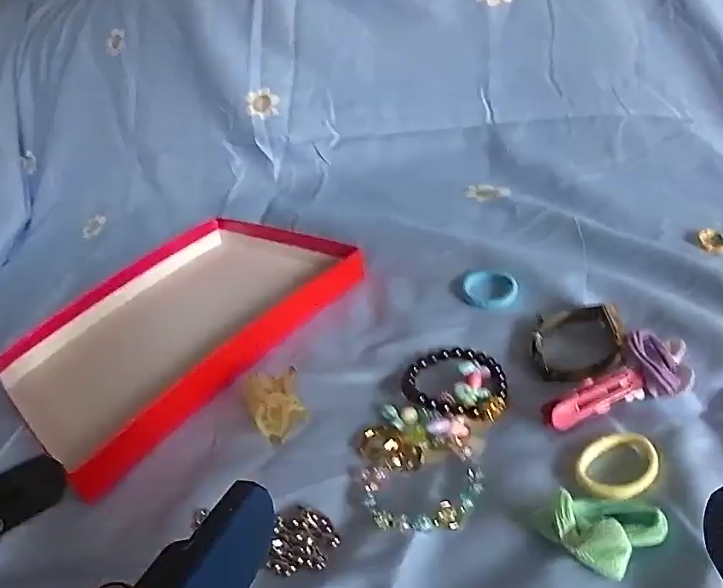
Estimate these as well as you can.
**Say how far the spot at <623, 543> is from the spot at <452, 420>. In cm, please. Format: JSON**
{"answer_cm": 11.5}

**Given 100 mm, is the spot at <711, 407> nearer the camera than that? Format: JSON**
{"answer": false}

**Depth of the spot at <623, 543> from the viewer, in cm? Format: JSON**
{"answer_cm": 15.6}

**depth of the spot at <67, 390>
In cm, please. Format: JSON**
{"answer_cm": 33.2}

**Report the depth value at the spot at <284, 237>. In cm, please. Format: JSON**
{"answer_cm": 46.6}

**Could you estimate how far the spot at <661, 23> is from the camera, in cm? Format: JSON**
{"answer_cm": 48.8}

